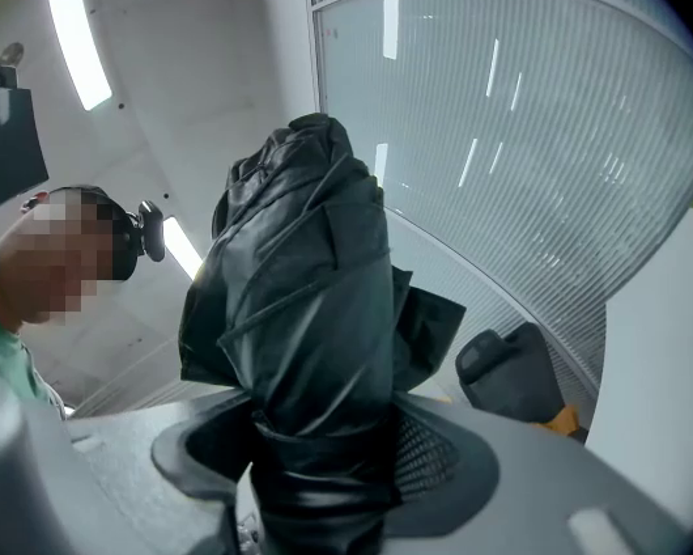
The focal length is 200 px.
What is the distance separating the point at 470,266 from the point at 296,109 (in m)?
1.60

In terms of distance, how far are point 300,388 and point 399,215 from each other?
44.83 inches

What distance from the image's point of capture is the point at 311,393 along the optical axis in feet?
0.26

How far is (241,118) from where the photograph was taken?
1611mm

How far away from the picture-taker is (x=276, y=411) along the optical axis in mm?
77

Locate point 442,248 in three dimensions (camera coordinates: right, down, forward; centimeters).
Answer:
(48.6, -15.1, 96.2)

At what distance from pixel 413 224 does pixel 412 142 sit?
1.348 feet

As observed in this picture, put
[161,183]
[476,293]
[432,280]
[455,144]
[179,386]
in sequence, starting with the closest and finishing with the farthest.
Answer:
[455,144]
[476,293]
[432,280]
[161,183]
[179,386]

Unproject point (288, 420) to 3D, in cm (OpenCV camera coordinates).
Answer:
(-2.6, 6.7, 7.6)

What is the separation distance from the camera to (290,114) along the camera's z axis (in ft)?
4.34

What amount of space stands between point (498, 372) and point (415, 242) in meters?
0.79

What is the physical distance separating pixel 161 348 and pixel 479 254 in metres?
3.92

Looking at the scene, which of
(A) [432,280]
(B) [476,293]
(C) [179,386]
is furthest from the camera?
(C) [179,386]

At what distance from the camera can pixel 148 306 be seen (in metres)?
1.97

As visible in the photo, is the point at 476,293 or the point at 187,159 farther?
the point at 187,159

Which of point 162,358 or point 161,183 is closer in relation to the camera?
point 161,183

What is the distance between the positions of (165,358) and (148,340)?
45.1 cm

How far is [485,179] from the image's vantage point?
64.6 centimetres

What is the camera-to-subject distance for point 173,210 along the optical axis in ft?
5.50

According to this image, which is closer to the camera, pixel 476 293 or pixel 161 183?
pixel 476 293

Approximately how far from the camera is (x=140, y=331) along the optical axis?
200.6 cm

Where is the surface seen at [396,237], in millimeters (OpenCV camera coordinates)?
(307, -243, 1192)

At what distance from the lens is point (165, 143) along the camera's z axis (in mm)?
1236
